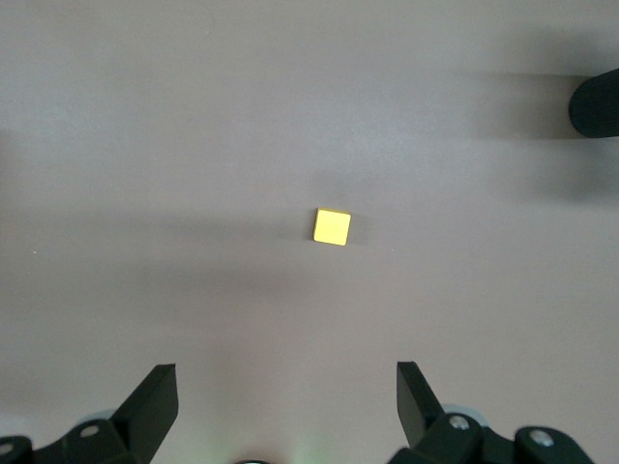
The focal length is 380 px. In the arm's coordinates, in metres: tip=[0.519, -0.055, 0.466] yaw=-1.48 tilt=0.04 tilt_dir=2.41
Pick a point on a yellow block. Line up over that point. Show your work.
Yellow block: pixel (332, 222)
Going straight down, the gripper lands at: (311, 228)
Error right in the image ≈ 0.034 m
Error up in the image ≈ 0.015 m
Image right, in the arm's axes = (cos(yaw), sin(yaw)) = (cos(-1.48), sin(-1.48)) = (0.091, -0.996)
Image up, in the arm's axes = (-sin(yaw), cos(yaw)) = (0.996, 0.091)
Move = error right × image right + error up × image up = 0.034 × (0.091, -0.996) + 0.015 × (0.996, 0.091) = (0.018, -0.032) m
Target = tip + move = (0.519, -0.055) + (0.018, -0.032) = (0.537, -0.087) m
Length of the move = √(0.018² + (-0.032)²) = 0.037 m
Lined up before moving (within 0.02 m)? 0.037 ≥ 0.02, so no
